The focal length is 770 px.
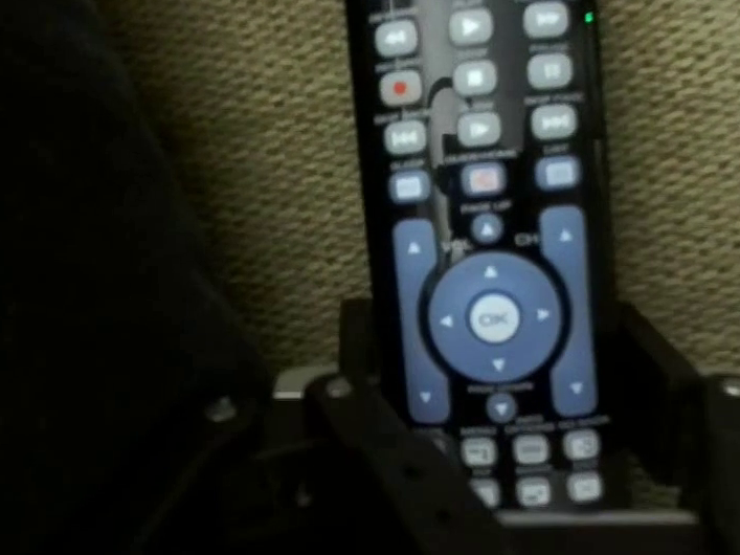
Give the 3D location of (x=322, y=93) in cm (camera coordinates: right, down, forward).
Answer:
(-1.0, -4.1, 16.8)

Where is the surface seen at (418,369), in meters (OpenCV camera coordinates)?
(0.009, 0.018, 0.148)

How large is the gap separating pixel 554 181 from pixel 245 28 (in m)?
0.08

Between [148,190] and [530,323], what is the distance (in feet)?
0.24

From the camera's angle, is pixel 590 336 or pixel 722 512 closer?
pixel 722 512

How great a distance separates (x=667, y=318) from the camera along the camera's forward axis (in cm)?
16.6

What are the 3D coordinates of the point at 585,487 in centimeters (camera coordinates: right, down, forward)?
(4.1, 4.0, 14.9)

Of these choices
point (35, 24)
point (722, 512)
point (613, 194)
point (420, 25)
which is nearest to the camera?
point (722, 512)

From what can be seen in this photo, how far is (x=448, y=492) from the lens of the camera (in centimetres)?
9.3

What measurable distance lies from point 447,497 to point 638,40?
11.5 centimetres

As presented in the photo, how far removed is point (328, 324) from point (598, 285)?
0.196 ft

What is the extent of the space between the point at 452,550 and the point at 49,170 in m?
0.07

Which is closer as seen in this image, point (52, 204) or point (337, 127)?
point (52, 204)

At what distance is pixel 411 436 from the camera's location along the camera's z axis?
0.341ft

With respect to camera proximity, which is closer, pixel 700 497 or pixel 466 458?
pixel 700 497

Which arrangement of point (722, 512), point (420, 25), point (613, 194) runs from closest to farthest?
point (722, 512), point (420, 25), point (613, 194)

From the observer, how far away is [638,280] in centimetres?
16.6

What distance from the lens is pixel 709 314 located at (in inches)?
6.51

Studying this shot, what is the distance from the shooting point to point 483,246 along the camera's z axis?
14.4 cm

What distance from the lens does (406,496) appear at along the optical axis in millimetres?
92

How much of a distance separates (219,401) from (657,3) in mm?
122

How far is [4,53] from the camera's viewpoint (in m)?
0.10

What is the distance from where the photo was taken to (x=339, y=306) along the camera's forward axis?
0.566ft
